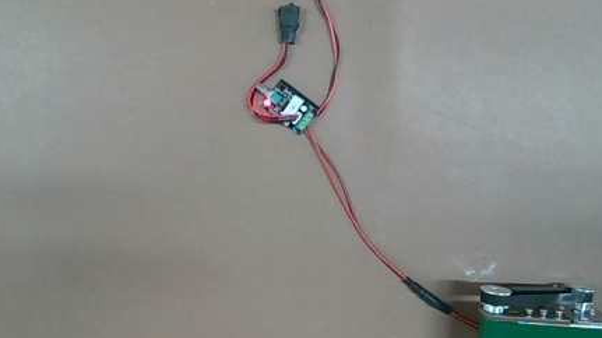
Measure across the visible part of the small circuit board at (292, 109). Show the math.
Actual size ≈ 5.0 cm
Edge pixels: (269, 91), (309, 122)
Size in pixels = sqrt((309 - 269)^2 + (122 - 91)^2) = 51 px
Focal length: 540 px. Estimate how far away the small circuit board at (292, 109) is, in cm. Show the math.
Distance from the camera = focal length * actual size / size in pixels = 540 * 5.0 / 51 = 52.9 cm
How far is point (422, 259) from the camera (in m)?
0.569
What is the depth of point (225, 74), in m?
0.551
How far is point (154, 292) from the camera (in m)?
0.573
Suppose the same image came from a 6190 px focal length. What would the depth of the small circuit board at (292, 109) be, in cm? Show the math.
Distance from the camera = focal length * actual size / size in pixels = 6190 * 5.0 / 51 = 606.9 cm
